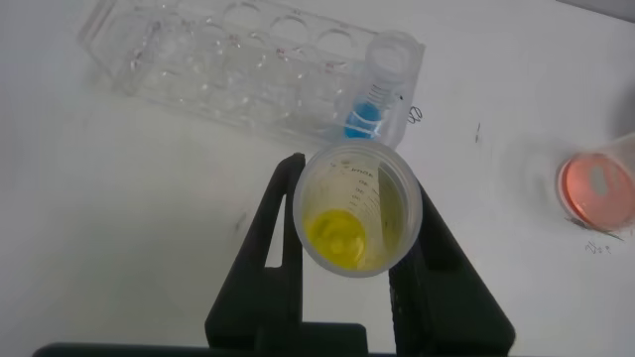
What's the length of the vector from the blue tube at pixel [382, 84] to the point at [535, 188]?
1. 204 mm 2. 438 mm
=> 1
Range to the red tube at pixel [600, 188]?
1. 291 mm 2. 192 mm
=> 1
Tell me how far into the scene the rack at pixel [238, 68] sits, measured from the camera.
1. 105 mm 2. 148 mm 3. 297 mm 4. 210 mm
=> 3
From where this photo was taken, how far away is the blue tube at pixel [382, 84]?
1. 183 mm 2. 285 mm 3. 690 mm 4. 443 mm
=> 1
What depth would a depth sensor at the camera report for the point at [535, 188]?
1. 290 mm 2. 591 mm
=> 1
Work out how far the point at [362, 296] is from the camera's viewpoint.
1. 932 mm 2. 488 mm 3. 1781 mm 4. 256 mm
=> 4
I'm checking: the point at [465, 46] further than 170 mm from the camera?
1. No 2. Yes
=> 2
